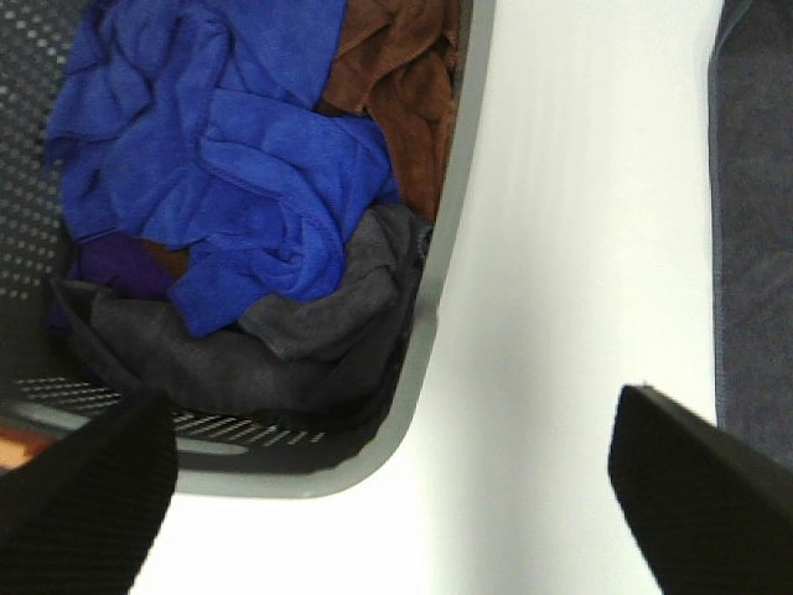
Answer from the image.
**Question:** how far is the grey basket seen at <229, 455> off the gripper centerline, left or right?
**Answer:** left: 7.2cm

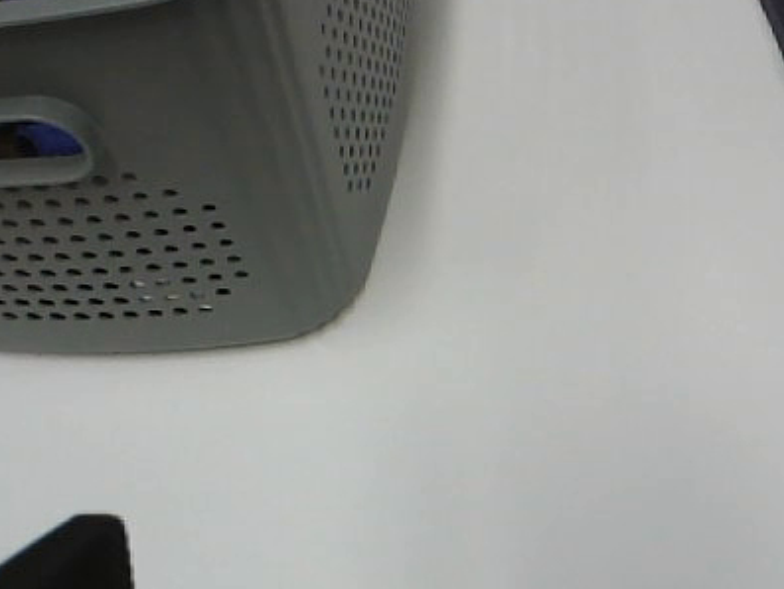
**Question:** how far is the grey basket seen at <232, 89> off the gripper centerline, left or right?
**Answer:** left: 7.4cm

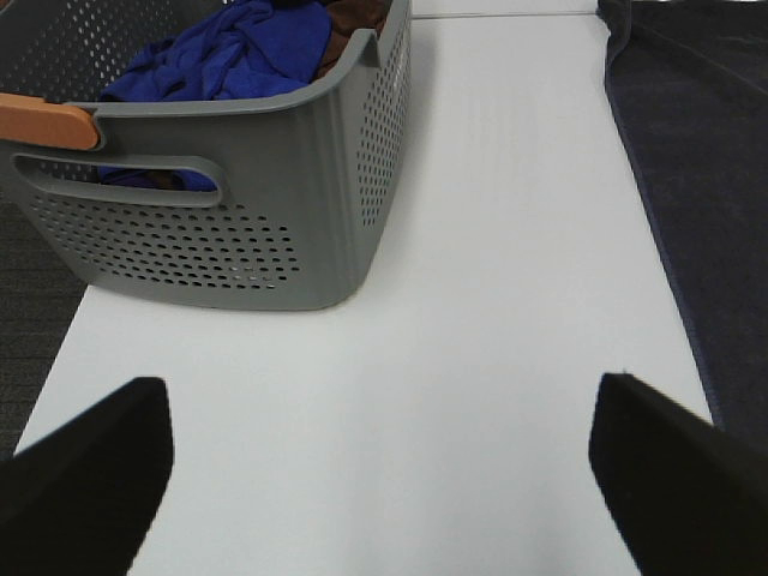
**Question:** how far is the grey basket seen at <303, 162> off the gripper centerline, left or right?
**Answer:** left: 3.8cm

